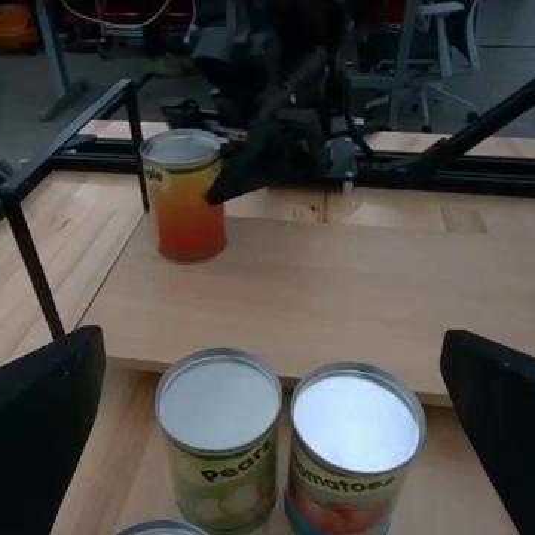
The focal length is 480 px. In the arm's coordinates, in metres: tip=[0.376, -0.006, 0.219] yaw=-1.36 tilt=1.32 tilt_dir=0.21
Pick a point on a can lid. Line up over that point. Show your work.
Can lid: at (219, 388)
Going straight down, the gripper lands: below the image
Error right in the image ≈ -0.024 m
Error up in the image ≈ 0.102 m
Image right, in the arm's axes = (cos(yaw), sin(yaw)) = (cos(-1.36), sin(-1.36)) = (0.209, -0.978)
Image up, in the arm's axes = (-sin(yaw), cos(yaw)) = (0.978, 0.209)
Move = error right · image right + error up · image up = -0.024 · (0.209, -0.978) + 0.102 · (0.978, 0.209) = (0.095, 0.045) m
Target = tip + move = (0.376, -0.006) + (0.095, 0.045) = (0.471, 0.039) m
Distance to move = √(0.095² + 0.045²) = 0.105 m
Lined up before moving (within 0.02 m)? 0.105 ≥ 0.02, so no
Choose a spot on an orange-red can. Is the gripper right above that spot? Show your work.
Orange-red can: at (180, 150)
Going straight down, the gripper lands: below the image
Error right in the image ≈ -0.060 m
Error up in the image ≈ 0.297 m
Image right, in the arm's axes = (cos(yaw), sin(yaw)) = (cos(-1.36), sin(-1.36)) = (0.209, -0.978)
Image up, in the arm's axes = (-sin(yaw), cos(yaw)) = (0.978, 0.209)
Move = error right · image right + error up · image up = -0.060 · (0.209, -0.978) + 0.297 · (0.978, 0.209) = (0.278, 0.121) m
Target = tip + move = (0.376, -0.006) + (0.278, 0.121) = (0.654, 0.115) m
Distance to move = √(0.278² + 0.121²) = 0.303 m
Lined up (within 0.02 m)? 0.303 ≥ 0.02, so no
